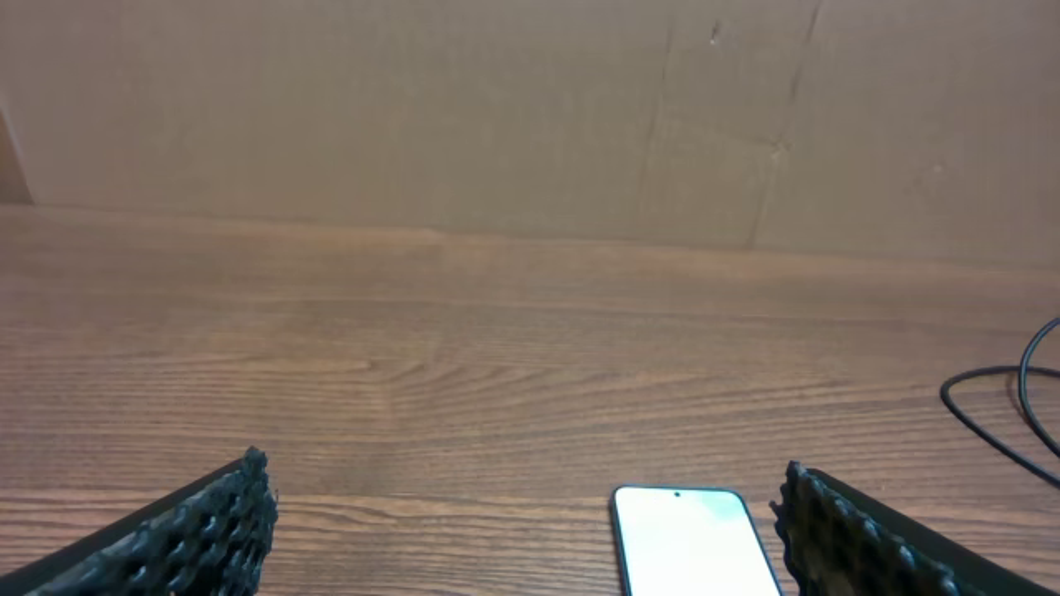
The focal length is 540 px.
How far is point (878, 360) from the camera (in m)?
0.454
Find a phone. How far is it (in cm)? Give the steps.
Location: (689, 545)
Edges: (616, 540), (759, 540)
Size in the image = 759 - 616 = 143 px
Physical size: about 7.8 cm
Distance from the camera = focal length * physical size / size in the image = 540 * 7.8 / 143 = 29.5 cm
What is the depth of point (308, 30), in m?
0.519
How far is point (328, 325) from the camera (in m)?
0.435
